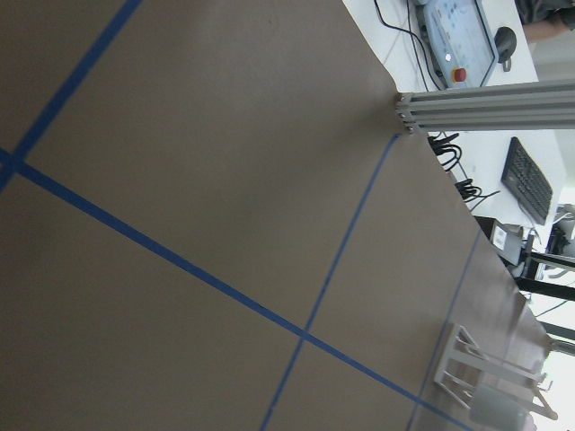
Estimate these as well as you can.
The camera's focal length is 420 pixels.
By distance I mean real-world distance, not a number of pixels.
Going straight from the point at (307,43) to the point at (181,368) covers 41.1 cm.
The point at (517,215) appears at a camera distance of 137.3 cm.
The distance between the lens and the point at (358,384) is 68.3 cm.
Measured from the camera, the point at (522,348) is 124.0 cm away.
